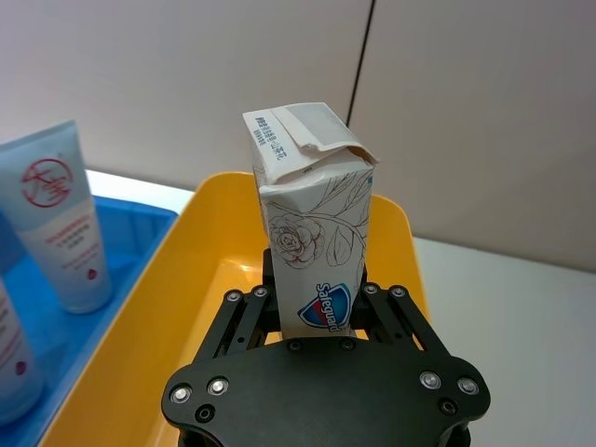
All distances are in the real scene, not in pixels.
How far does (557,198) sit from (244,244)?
36.5 cm

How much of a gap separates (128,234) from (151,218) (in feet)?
0.14

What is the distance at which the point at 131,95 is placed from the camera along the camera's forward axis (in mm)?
462

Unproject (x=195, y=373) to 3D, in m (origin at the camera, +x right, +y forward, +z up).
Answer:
(-0.034, 0.117, -0.049)

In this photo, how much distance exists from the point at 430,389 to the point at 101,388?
0.629ft

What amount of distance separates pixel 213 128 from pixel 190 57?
0.09m

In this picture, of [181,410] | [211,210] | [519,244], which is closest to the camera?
[181,410]

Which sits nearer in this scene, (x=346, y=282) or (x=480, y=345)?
(x=346, y=282)

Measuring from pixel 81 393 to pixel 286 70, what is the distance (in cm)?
35.0

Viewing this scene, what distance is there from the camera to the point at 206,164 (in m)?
0.51

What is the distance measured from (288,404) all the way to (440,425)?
0.04m

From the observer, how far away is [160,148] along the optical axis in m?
0.51

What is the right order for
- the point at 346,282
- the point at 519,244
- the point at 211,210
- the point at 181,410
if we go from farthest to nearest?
the point at 519,244 > the point at 211,210 > the point at 346,282 > the point at 181,410

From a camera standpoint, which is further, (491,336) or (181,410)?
(491,336)

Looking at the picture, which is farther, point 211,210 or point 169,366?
point 211,210

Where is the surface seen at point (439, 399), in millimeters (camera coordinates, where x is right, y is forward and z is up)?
(41, 106, -52)

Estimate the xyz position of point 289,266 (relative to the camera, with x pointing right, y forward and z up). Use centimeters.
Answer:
(-0.4, 13.0, -1.6)

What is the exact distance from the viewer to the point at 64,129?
0.26 meters

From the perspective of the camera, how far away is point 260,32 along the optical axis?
1.261 feet

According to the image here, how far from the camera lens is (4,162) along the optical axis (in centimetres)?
23.4

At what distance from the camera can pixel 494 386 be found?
1.117ft

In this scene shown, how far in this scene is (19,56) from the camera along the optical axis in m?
0.45

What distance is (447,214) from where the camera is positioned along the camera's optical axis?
478 mm
